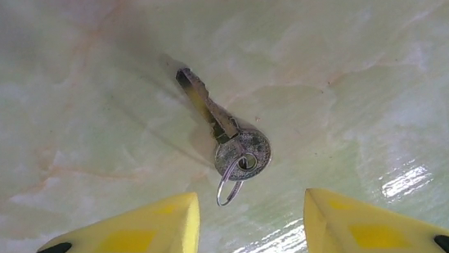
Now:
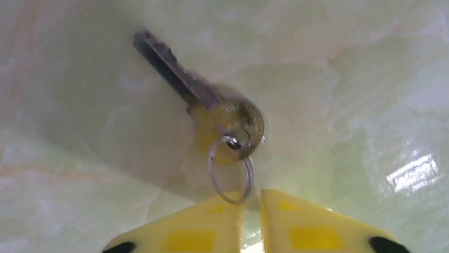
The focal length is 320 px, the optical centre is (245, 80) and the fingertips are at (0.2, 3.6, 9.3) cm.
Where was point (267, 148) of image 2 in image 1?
[277, 155]
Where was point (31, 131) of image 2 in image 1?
[79, 138]
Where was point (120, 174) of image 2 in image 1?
[153, 176]
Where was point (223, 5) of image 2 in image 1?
[245, 38]
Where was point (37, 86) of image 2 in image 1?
[87, 100]
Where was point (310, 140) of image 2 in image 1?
[312, 148]
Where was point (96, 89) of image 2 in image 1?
[136, 104]
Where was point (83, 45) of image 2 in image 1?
[128, 67]
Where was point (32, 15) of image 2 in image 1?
[87, 43]
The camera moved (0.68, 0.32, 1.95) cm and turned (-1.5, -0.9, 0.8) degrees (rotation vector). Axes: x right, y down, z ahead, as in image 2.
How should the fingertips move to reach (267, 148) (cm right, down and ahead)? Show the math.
Match in image 1: (277, 155)
Lens distortion: small
With the camera's turn undone = (277, 155) rotated by (1.5, 0.9, -0.8) degrees = (283, 146)
Disparity in x = 283 - 267 = 16 px
Pixels from centre = 283 - 245 = 38 px
Depth = (focal length * move right - pixels from centre * move ahead) / disparity = (320 * 0.68 - 38 * 1.95) / 16 = (217.6 - 74.1) / 16 = 143.5 / 16 = 9.0 cm
Right of the camera = (x - centre x) * depth / focal length = (267 - 245) * 9.0 / 320 = 0.6 cm
Down from the camera = (y - centre y) * depth / focal length = (148 - 80) * 9.0 / 320 = 1.9 cm
From the fingertips = (right, down, depth) - fingertips = (0.6, 1.9, 9.0) - (0.2, 3.6, 9.3) = (0.4, -1.7, -0.3) cm
Between the fingers? maybe
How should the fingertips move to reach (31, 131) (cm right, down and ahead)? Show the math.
Match in image 1: (79, 138)
Lens distortion: small
With the camera's turn undone = (79, 138) rotated by (1.5, 0.9, -0.8) degrees = (87, 131)
Disparity in x = 87 - 31 = 56 px
Pixels from centre = 87 - 245 = -158 px
Depth = (focal length * move right - pixels from centre * move ahead) / disparity = (320 * 0.68 - (-158) * 1.95) / 56 = (217.6 - (-308.1)) / 56 = 525.7 / 56 = 9.4 cm
Right of the camera = (x - centre x) * depth / focal length = (31 - 245) * 9.4 / 320 = -6.3 cm
Down from the camera = (y - centre y) * depth / focal length = (131 - 80) * 9.4 / 320 = 1.5 cm
From the fingertips = (right, down, depth) - fingertips = (-6.3, 1.5, 9.4) - (0.2, 3.6, 9.3) = (-6.5, -2.1, 0.1) cm
Between the fingers? no
